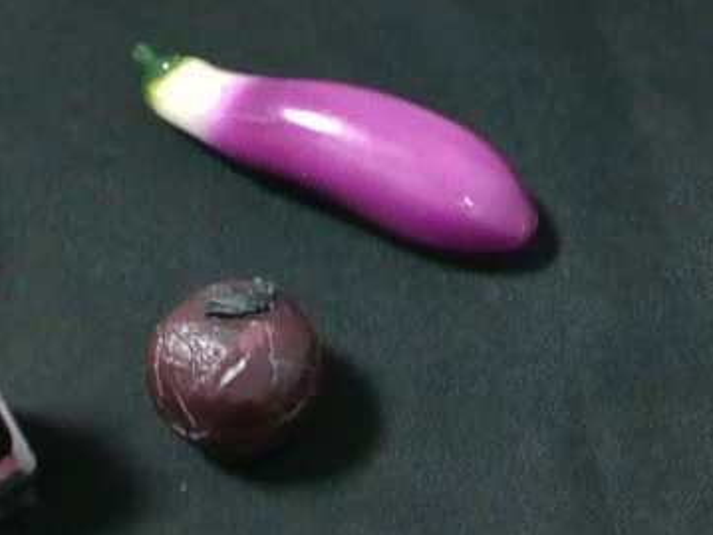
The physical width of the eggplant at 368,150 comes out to 0.046 m.
